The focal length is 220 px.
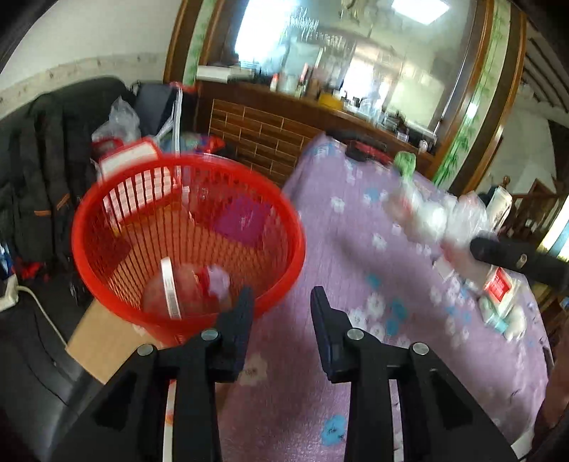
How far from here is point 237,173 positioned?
243mm

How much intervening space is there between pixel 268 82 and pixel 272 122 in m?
0.20

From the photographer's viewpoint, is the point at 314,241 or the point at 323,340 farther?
the point at 314,241

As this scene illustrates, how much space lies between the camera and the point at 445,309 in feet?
0.70

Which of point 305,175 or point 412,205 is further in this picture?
point 305,175

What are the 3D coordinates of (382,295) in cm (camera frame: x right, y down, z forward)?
(10.4, 6.2, 20.7)

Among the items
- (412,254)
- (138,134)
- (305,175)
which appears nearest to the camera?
(412,254)

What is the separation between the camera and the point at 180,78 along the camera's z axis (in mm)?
935

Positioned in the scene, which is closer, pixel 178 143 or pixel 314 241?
pixel 314 241

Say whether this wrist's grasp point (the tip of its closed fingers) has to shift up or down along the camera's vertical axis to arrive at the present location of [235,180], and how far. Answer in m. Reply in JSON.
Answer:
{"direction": "up", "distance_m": 0.101}

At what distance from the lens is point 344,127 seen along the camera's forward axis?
784 mm

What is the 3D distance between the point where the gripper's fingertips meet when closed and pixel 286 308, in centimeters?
4.3

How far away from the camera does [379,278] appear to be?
0.735 ft

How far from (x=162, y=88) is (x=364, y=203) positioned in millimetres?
930

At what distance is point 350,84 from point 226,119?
623 mm

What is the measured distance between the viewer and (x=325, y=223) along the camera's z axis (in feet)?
0.89

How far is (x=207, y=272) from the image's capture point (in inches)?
11.32

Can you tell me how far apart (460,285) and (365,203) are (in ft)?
0.72

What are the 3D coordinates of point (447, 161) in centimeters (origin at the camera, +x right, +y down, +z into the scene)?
(88.2, -40.6, 88.0)

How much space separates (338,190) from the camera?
35.4cm

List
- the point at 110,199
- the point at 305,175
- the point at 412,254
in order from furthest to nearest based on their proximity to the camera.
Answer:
the point at 305,175, the point at 412,254, the point at 110,199

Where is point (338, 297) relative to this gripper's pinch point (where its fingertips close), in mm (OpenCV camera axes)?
(50, 21, 58)

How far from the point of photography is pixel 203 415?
40 millimetres

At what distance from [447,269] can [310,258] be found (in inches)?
8.91

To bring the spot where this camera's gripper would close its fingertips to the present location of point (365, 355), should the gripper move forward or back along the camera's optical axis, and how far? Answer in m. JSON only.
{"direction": "back", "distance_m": 0.067}

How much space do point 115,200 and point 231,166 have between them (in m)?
0.14

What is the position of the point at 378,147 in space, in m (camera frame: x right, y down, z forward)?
(0.287, -0.270, 0.579)
